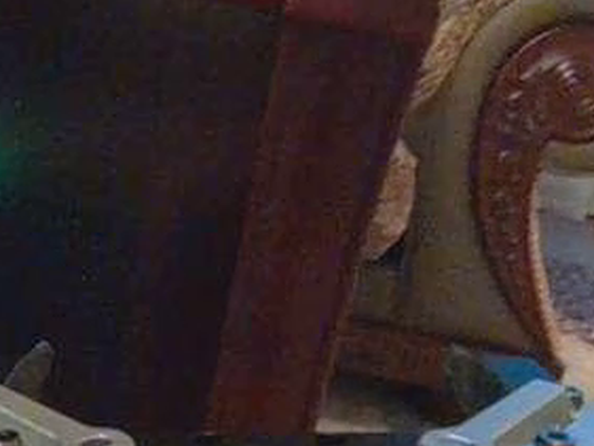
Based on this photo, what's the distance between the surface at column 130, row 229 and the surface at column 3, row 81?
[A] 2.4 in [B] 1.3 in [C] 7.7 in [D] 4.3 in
[D] 4.3 in

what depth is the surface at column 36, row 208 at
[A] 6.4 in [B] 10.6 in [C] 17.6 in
[C] 17.6 in

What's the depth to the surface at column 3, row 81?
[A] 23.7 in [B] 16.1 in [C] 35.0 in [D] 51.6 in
[B] 16.1 in

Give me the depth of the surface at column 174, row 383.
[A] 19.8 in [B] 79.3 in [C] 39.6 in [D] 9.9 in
[A] 19.8 in

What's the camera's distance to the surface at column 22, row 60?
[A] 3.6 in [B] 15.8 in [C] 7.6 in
[B] 15.8 in

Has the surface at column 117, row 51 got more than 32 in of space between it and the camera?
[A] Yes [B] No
[B] No

